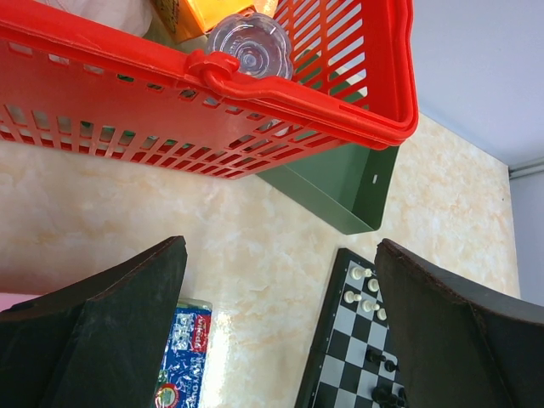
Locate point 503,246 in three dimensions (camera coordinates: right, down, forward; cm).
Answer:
(50.2, 9.3, 72.5)

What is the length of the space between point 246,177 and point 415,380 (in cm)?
34.5

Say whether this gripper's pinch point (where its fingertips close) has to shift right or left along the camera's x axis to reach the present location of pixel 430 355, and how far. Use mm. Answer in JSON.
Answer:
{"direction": "right", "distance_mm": 43}

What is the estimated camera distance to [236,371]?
1.214 ft

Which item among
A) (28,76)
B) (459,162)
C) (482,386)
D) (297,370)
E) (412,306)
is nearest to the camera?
(482,386)

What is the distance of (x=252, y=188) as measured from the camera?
0.429 m

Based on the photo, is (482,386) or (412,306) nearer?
(482,386)

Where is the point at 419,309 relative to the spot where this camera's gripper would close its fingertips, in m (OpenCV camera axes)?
(0.043, 0.013, -0.049)

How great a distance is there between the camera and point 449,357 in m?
0.083

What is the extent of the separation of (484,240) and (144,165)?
67.6cm

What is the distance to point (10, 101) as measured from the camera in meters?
0.215

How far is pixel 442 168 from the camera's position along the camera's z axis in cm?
66.4

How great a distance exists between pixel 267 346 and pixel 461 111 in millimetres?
590

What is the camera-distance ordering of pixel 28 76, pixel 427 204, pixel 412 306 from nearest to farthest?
pixel 412 306 → pixel 28 76 → pixel 427 204

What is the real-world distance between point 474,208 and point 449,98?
23.9 cm

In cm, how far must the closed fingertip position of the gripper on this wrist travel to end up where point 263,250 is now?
27.2

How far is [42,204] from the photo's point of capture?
30.8 cm

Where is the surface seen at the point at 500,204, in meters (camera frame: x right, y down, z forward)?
(0.515, 0.000, 0.756)

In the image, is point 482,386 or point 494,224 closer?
point 482,386

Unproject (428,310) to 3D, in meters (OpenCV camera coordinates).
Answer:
(0.044, 0.030, 0.095)

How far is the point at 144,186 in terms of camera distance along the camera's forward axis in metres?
0.359

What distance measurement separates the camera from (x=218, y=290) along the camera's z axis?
0.379 m

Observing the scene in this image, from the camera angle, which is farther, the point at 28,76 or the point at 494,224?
the point at 494,224

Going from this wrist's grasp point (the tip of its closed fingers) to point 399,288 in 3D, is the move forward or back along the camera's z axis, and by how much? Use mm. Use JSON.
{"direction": "back", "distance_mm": 31}

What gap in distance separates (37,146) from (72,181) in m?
0.044

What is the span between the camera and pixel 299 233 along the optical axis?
1.485 feet
